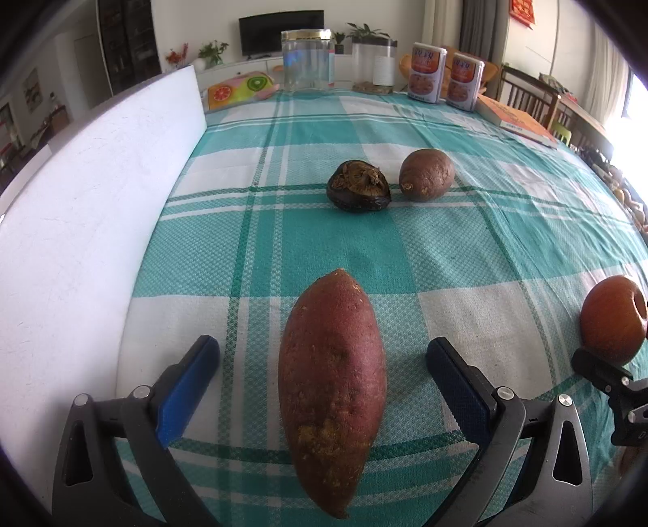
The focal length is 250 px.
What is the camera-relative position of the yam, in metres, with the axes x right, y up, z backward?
(0.003, -0.040, -0.068)
